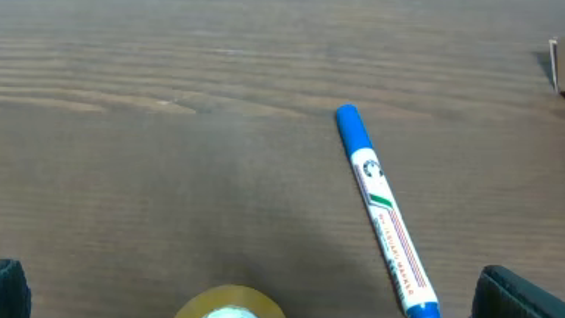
Distance from the end of the fingers to the yellow tape roll, please. Give it in centimeters.
13 cm

The marker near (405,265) - right of the hand or not? Return a boolean.
True

What is the remaining forward travel for the fingers to reach the marker? Give it in centimeters.
11 cm

